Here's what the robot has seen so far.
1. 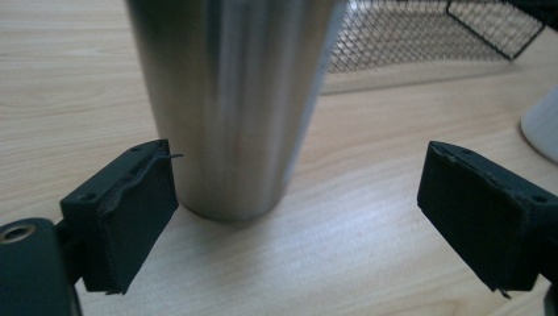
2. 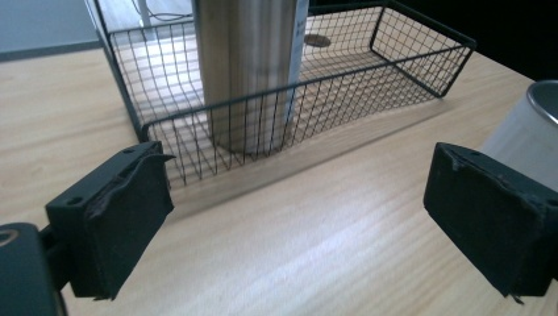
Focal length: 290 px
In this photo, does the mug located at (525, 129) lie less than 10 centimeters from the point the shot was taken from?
No
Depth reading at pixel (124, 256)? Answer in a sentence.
The depth is 7.1 centimeters.
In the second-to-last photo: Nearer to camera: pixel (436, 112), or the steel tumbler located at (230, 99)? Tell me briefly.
The steel tumbler located at (230, 99).
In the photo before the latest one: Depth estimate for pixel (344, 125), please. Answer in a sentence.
The depth is 26.0 centimeters.
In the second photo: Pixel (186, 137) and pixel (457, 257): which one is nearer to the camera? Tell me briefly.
Looks like pixel (457, 257).
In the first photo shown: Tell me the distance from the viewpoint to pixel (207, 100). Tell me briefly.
11.6 centimeters or so.
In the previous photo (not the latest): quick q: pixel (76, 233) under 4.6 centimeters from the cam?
No
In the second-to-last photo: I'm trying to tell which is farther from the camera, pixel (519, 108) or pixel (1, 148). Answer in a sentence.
Pixel (519, 108) lies farther out.
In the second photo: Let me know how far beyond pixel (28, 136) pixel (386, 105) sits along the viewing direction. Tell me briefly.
Close to 8.6 centimeters.
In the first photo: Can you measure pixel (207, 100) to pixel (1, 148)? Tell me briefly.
Just about 18.1 centimeters.
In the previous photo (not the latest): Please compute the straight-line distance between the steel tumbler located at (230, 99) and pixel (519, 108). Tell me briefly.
Somewhere around 36.3 centimeters.
